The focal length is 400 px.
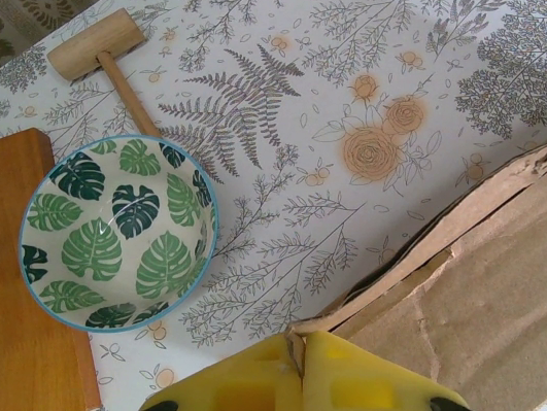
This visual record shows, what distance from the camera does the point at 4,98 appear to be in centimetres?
35.1

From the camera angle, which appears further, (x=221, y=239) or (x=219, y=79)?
(x=219, y=79)

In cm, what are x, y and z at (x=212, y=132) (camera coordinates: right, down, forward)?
(-4.7, -5.7, 31.9)

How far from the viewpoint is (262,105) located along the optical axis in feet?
1.050

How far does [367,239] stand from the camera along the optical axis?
0.281 meters

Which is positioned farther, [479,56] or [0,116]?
[0,116]

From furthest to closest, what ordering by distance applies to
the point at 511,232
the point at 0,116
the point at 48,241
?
the point at 0,116 → the point at 48,241 → the point at 511,232

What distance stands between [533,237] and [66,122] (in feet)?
1.129

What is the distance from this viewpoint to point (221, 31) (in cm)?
34.5

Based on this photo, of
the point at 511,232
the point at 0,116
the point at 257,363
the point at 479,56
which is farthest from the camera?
the point at 0,116

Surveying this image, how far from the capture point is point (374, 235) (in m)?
0.281

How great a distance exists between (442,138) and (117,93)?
0.861ft

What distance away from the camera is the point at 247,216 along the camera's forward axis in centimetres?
29.6

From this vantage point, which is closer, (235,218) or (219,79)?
(235,218)

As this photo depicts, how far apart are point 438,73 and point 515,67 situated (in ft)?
0.199

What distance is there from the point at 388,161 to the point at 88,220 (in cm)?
22.0

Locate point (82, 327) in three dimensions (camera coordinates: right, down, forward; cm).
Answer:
(-10.7, 6.9, 23.2)

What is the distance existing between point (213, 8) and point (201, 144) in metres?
0.129

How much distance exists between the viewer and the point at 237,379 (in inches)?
2.82

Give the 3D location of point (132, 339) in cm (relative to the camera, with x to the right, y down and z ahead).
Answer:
(-9.7, 9.3, 28.2)

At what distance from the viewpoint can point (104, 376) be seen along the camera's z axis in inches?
10.91

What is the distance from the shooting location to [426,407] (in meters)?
0.059

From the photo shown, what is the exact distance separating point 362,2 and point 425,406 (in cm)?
34.7
